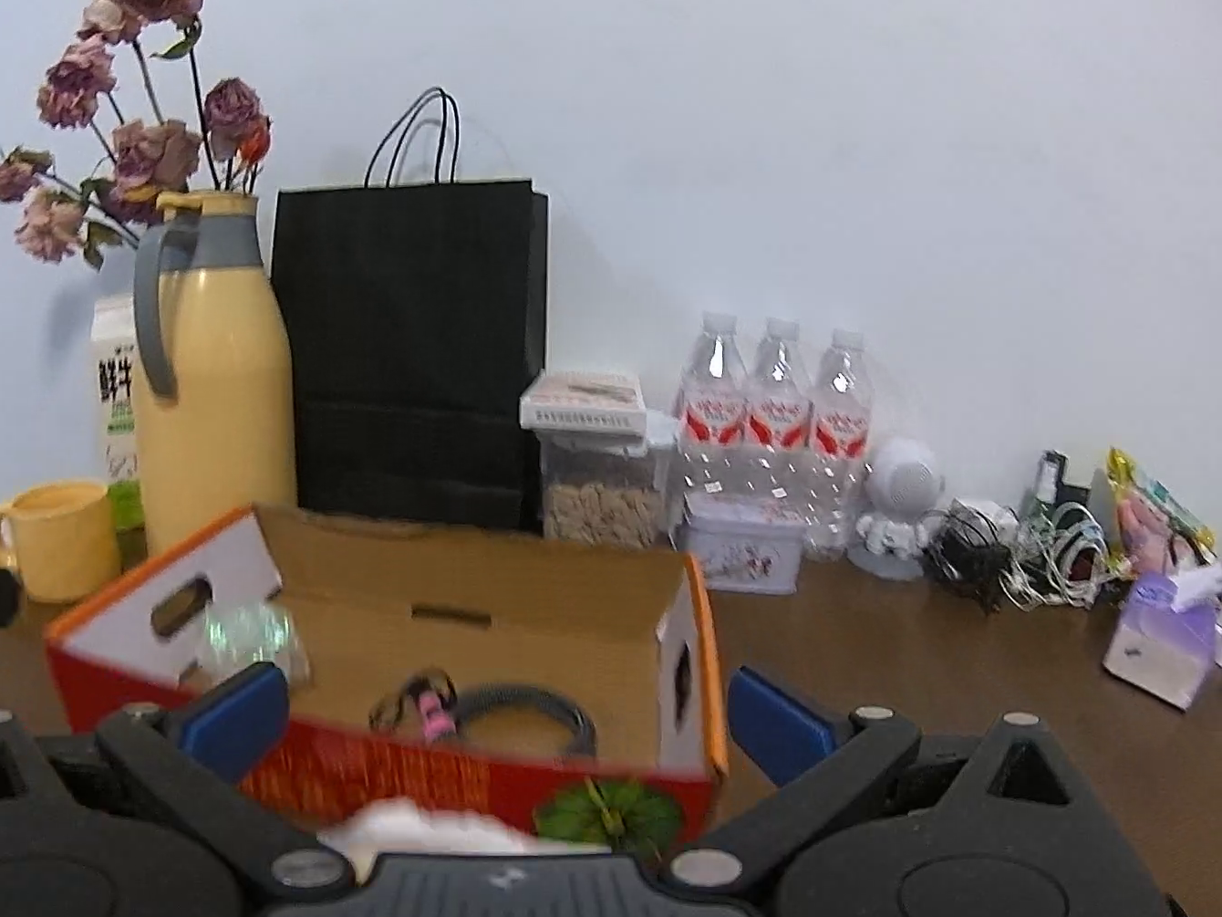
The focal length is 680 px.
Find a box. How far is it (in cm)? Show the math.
Position in the image: (744, 544)
Edges: (736, 592), (745, 497)
Span in pixels = √((745 − 736)² + (592 − 497)²) = 95 px
Actual span ≈ 8.2 cm
Depth = focal length × actual span / span in pixels = 680 × 8.2 / 95 = 58.7 cm
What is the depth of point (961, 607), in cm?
52.0
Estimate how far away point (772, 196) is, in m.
0.568
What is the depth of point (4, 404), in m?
0.818
